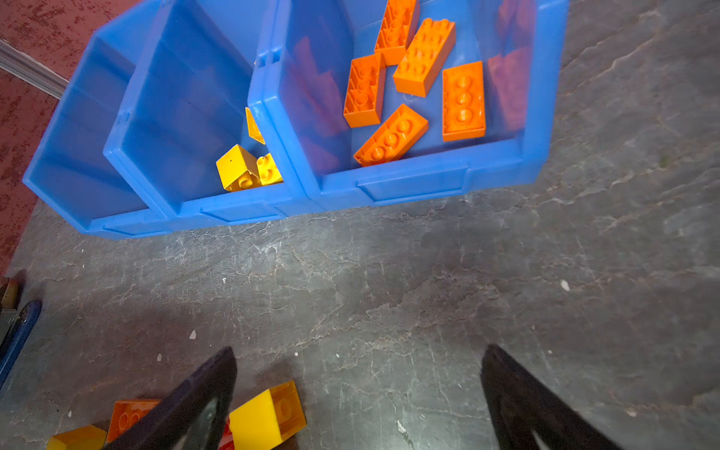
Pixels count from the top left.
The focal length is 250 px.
If the robot picked up the orange brick at (428, 50), which horizontal direction would it need to carry it to reach the yellow brick at (268, 419)?
(A) right
(B) left
B
For the yellow brick at (268, 419), the stationary target, which direction must the oblong orange lego at (463, 89) be moved horizontally in the image?
(A) left
(B) right
A
Can you tell me whether the gripper should move up or down in the image to get closer to the yellow brick at (268, 419)?
(A) down
(B) up
A
